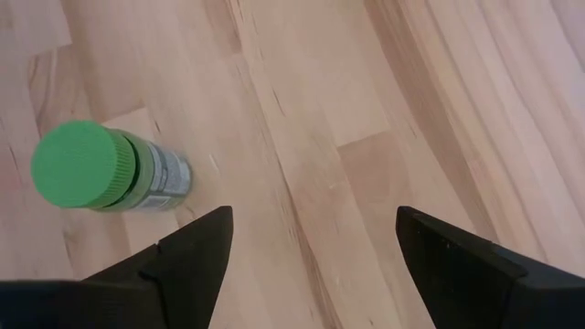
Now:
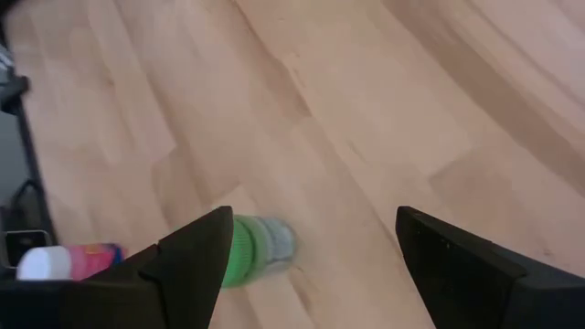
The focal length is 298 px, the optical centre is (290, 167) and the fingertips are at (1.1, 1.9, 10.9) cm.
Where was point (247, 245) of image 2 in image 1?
[129, 165]
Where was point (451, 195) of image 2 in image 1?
[355, 168]
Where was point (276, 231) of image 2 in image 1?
[171, 163]
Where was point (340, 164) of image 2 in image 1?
[258, 111]
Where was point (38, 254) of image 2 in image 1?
out of view
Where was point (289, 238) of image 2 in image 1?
[186, 175]
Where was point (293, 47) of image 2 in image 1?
out of view
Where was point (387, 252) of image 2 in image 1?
[282, 208]
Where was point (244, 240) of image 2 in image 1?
[127, 158]
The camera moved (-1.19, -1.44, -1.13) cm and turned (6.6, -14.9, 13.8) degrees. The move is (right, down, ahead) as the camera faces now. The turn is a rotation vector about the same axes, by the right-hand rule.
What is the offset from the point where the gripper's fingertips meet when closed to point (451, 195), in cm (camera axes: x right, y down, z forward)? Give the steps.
In image 1: (355, 168)
Lens distortion: small
Corrected for the turn = (355, 168) rotated by (-6.6, 14.9, -13.8) degrees = (445, 177)
Shift in y = 177 − 195 = -18 px
Pixels from centre = 177 − 167 = 10 px
Depth = (focal length × move down − pixels from centre × move ahead) / shift = (298 × (-1.44) − 10 × (-1.13)) / (-18) = (-429.12 − (-11.3)) / (-18) = -417.82 / (-18) = 23.2 cm
Right of the camera = (x − centre x) × depth / focal length = (451 − 290) × 23.2 / 298 = 12.5 cm
Down from the camera = (y − centre y) × depth / focal length = (195 − 167) × 23.2 / 298 = 2.2 cm
From the fingertips = (right, down, depth) − fingertips = (12.5, 2.2, 23.2) − (1.1, 1.9, 10.9) = (11.4, 0.3, 12.3) cm
Is that point where the fingertips would close? no
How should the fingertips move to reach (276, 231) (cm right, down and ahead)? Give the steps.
In image 1: (171, 163)
Lens distortion: small
Corrected for the turn = (171, 163) rotated by (-6.6, 14.9, -13.8) degrees = (259, 214)
Shift in x = 259 − 276 = -17 px
Pixels from centre = 259 − 290 = -31 px
Depth = (focal length × move right − pixels from centre × move ahead) / shift = (298 × (-1.19) − (-31) × (-1.13)) / (-17) = (-354.62 − 35.03) / (-17) = -389.65 / (-17) = 22.9 cm
Right of the camera = (x − centre x) × depth / focal length = (276 − 290) × 22.9 / 298 = -1.1 cm
Down from the camera = (y − centre y) × depth / focal length = (231 − 167) × 22.9 / 298 = 4.9 cm
From the fingertips = (right, down, depth) − fingertips = (-1.1, 4.9, 22.9) − (1.1, 1.9, 10.9) = (-2.2, 3.0, 12.0) cm
Is that point where the fingertips would close? no
